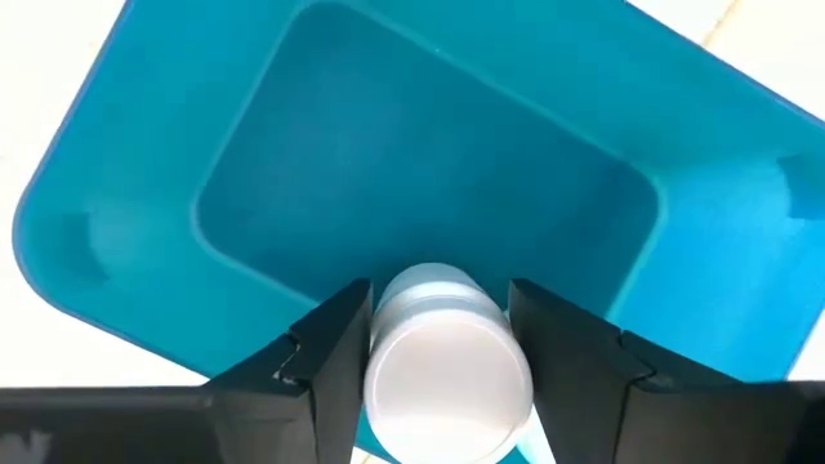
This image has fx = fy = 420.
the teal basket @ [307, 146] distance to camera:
15.9 centimetres.
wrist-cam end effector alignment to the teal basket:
Left by 5.0 centimetres, then up by 3.0 centimetres.
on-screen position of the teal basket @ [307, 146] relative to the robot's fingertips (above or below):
Above.
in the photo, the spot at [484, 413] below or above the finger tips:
Below.
